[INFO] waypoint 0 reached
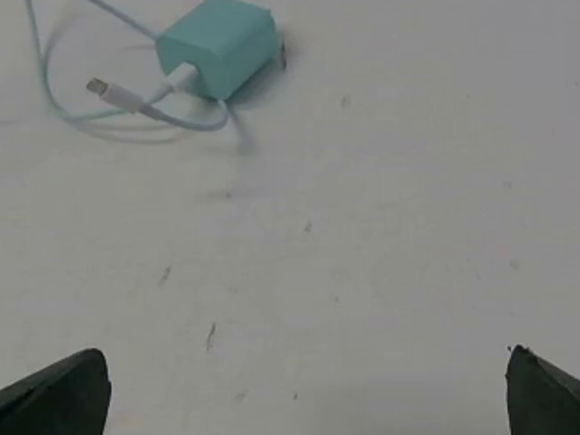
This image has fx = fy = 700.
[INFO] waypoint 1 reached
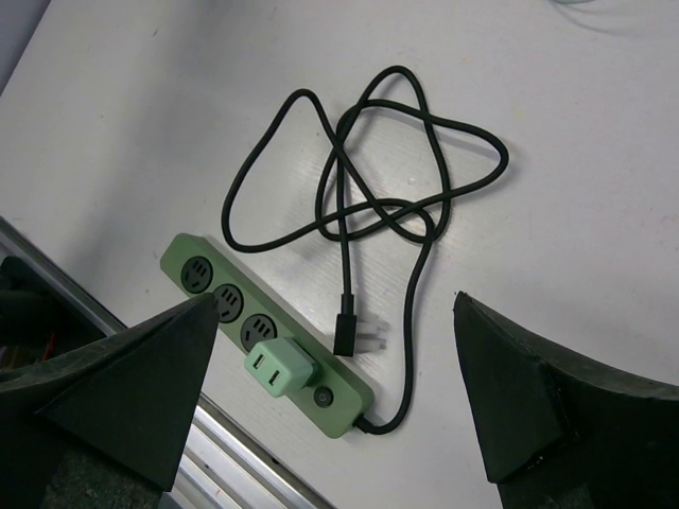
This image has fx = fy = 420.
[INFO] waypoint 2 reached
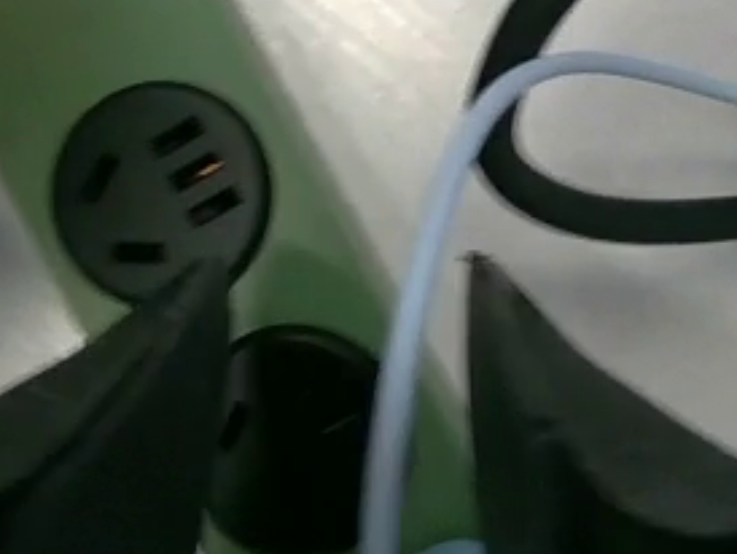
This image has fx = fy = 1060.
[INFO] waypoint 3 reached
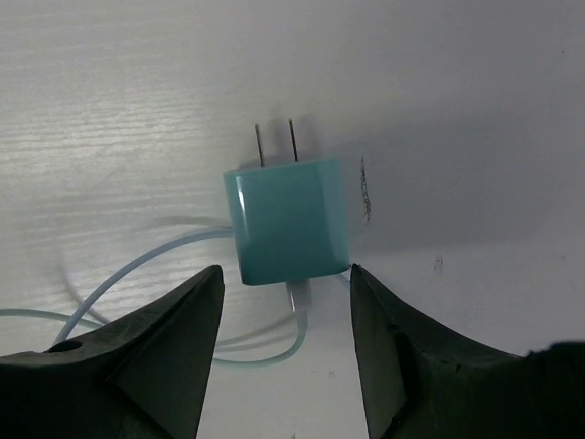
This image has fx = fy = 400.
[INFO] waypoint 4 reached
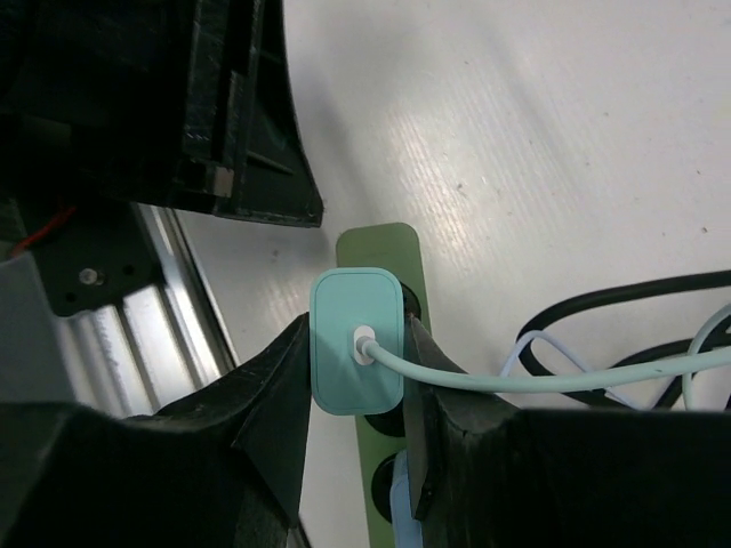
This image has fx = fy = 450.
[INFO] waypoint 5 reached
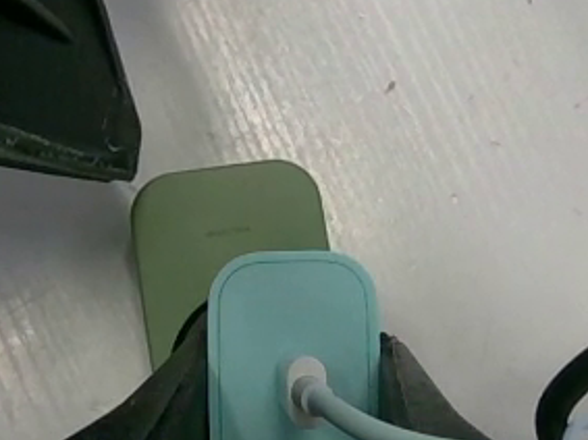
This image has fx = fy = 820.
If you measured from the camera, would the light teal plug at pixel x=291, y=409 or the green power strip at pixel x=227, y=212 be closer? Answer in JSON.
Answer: {"result": "light teal plug"}
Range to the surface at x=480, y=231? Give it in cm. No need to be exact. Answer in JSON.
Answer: {"result_cm": 23}
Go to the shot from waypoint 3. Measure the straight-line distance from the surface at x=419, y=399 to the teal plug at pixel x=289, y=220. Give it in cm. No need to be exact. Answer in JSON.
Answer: {"result_cm": 8}
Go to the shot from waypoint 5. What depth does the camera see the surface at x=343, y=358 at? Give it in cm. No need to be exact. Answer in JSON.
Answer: {"result_cm": 13}
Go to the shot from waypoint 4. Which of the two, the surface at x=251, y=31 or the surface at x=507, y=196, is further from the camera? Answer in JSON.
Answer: {"result": "surface at x=507, y=196"}
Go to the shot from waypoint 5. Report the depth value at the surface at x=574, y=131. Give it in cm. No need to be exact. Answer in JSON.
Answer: {"result_cm": 24}
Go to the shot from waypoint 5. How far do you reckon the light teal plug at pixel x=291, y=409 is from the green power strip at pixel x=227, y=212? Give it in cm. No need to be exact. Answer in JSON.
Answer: {"result_cm": 7}
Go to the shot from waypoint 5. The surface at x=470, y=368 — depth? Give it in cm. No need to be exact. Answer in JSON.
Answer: {"result_cm": 22}
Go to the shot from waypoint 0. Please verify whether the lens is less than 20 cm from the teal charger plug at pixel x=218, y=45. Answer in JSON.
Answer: {"result": false}
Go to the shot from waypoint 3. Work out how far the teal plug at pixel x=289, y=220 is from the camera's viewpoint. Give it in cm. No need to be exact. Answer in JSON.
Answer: {"result_cm": 14}
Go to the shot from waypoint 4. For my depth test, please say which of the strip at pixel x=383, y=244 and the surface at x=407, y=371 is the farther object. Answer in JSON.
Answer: {"result": "strip at pixel x=383, y=244"}
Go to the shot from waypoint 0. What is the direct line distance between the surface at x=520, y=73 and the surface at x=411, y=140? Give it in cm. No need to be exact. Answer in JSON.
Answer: {"result_cm": 7}
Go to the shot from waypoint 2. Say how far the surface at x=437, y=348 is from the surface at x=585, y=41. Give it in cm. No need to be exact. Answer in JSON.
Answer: {"result_cm": 6}
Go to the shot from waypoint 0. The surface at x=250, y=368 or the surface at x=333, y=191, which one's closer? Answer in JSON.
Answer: {"result": "surface at x=250, y=368"}
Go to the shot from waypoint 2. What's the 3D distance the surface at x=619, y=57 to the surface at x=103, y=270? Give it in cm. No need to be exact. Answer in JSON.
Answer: {"result_cm": 10}
